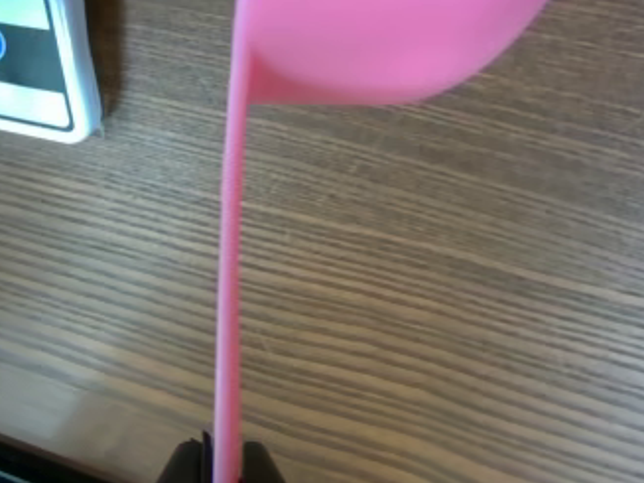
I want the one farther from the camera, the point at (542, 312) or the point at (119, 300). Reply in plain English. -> The point at (119, 300), by depth.
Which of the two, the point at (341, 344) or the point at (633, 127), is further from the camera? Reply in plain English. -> Farther: the point at (341, 344)
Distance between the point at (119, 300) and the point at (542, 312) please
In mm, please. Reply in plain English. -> It's about 180 mm.
